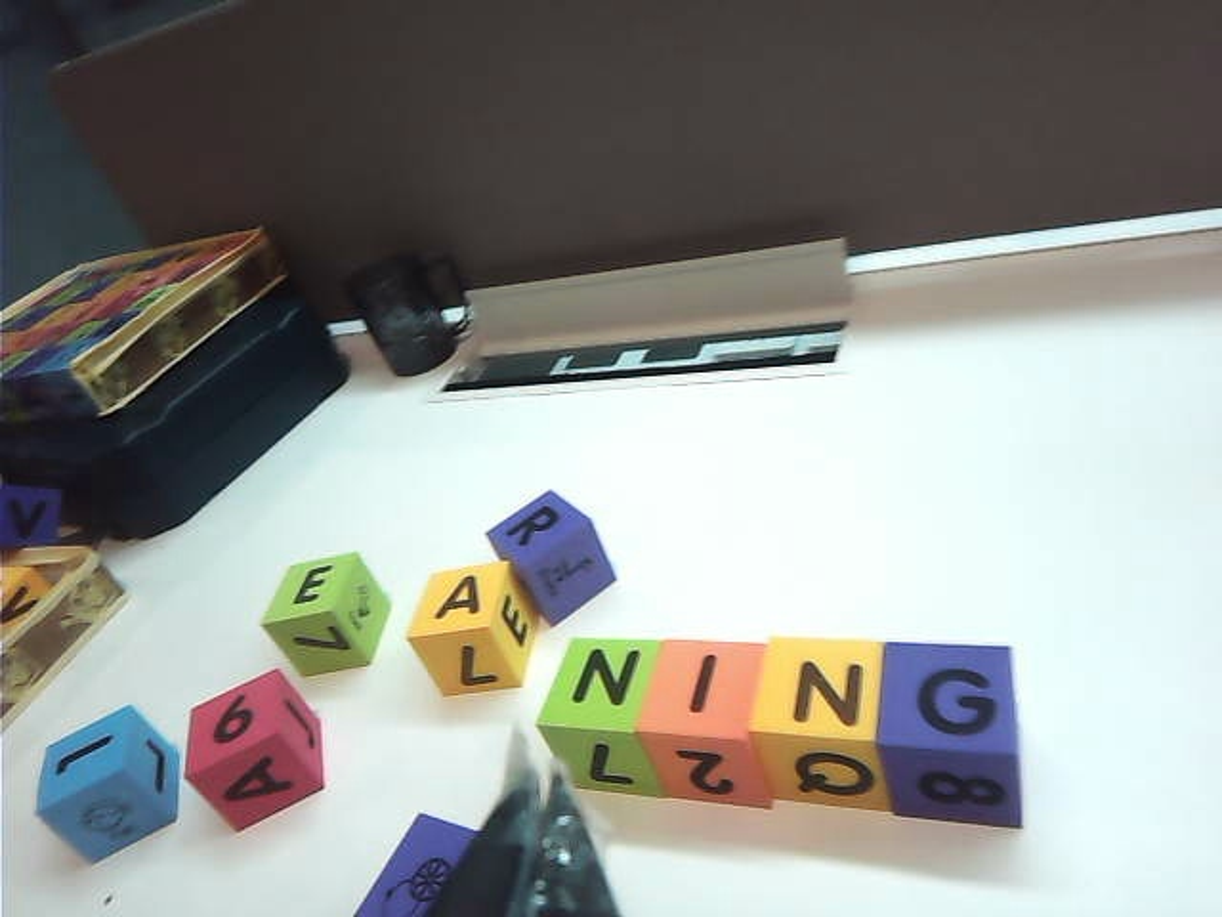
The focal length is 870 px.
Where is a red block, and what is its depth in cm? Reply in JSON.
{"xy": [254, 747], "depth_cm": 46.0}
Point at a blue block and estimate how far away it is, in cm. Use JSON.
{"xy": [107, 780], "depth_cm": 47.6}
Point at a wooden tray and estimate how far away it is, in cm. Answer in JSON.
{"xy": [48, 612], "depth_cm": 65.2}
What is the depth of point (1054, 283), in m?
0.675
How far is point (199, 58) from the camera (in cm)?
81.7
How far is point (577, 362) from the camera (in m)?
0.813
